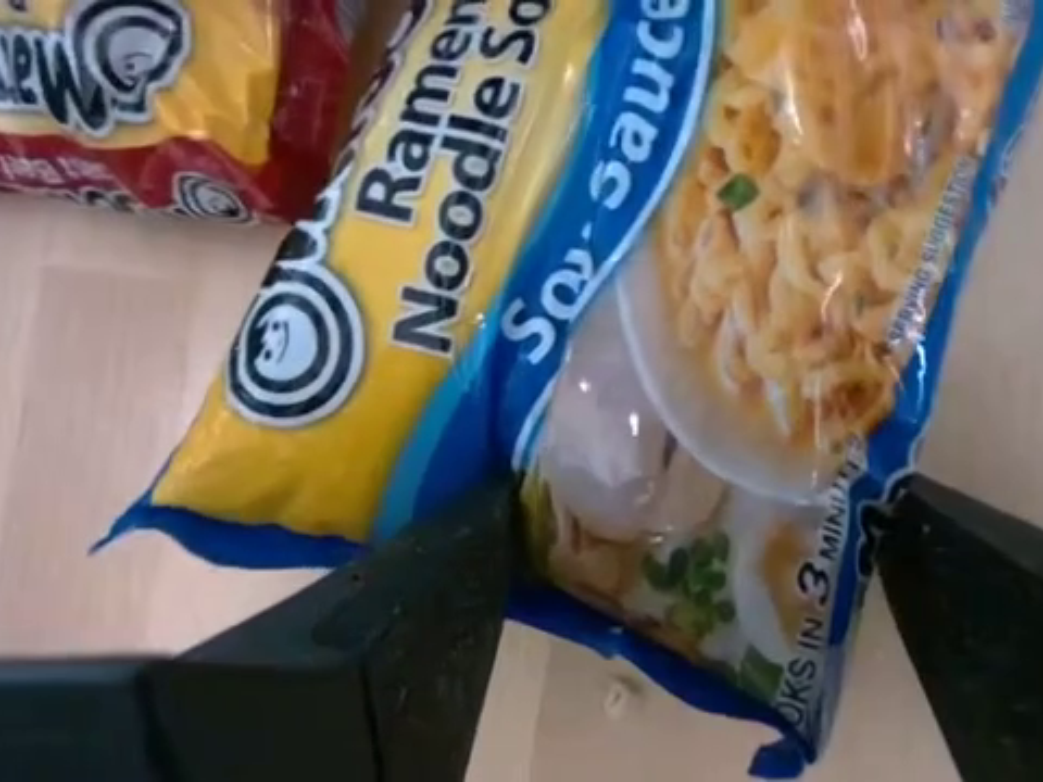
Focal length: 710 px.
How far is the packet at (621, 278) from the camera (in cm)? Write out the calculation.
Physical size ≈ 8.8 cm
Opposite edges: (336, 172), (932, 395)
Apparent size = √((932 - 336)² + (395 - 172)²) = 636 px
Distance = focal length × physical size / apparent size = 710 × 8.8 / 636 = 9.8 cm
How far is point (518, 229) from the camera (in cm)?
9.6
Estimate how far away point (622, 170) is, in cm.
9.2
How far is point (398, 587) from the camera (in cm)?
6.9
